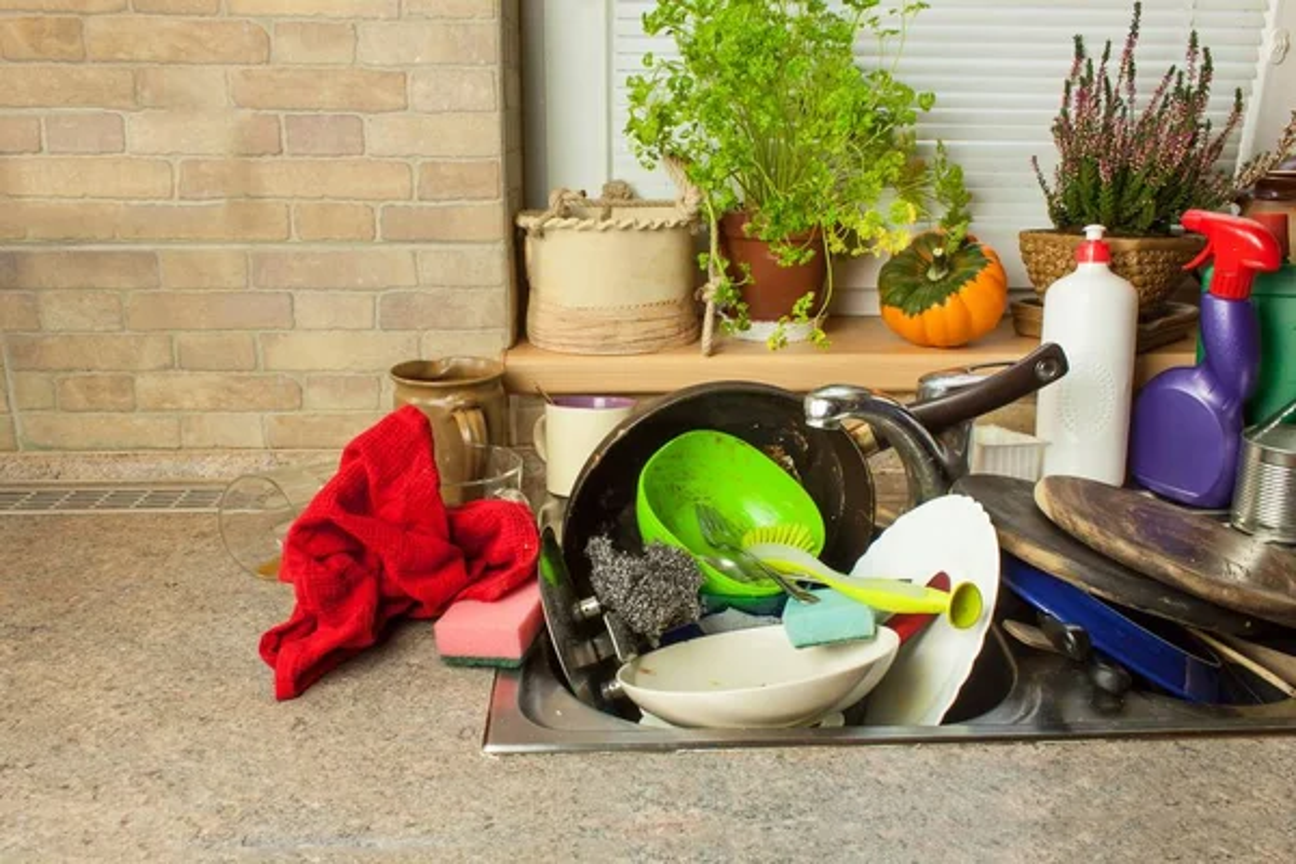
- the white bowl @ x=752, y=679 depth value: 1.35 metres.
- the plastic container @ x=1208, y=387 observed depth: 1.59 metres.
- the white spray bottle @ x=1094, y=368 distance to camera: 1.59 metres.
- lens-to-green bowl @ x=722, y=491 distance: 1.49 metres.
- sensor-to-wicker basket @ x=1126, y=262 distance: 1.64 metres.
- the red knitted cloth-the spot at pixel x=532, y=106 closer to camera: The red knitted cloth.
